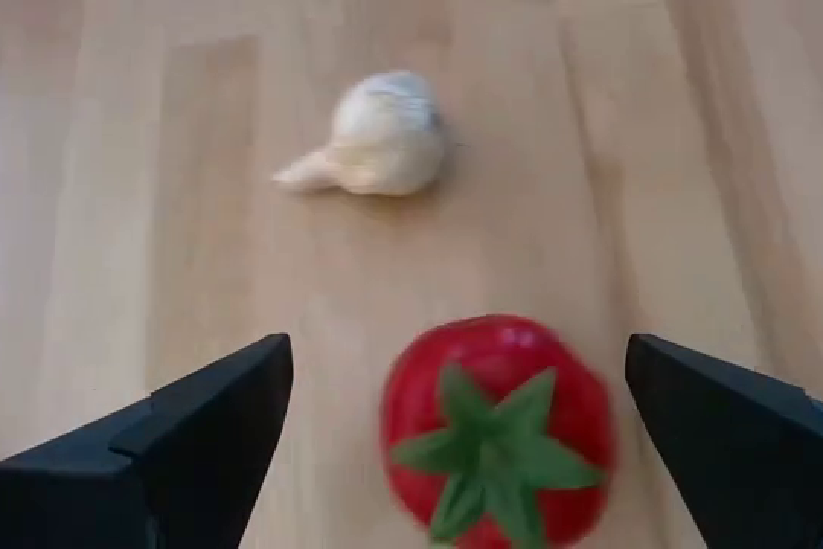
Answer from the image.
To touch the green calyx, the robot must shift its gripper 9 mm right, 23 mm down and 3 mm back.
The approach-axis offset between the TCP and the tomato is 19 mm.
